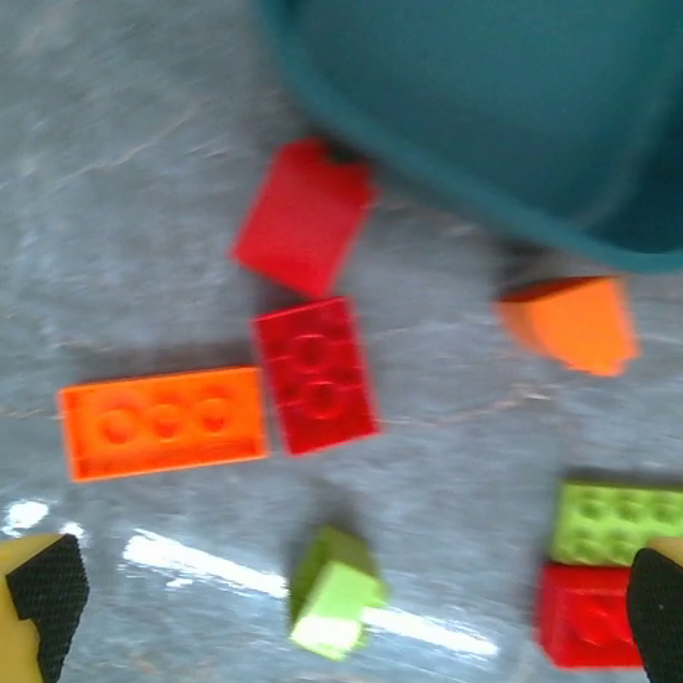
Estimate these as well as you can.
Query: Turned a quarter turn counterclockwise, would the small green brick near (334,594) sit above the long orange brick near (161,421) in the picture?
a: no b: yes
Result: b
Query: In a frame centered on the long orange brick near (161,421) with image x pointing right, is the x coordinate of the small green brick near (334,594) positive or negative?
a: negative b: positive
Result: b
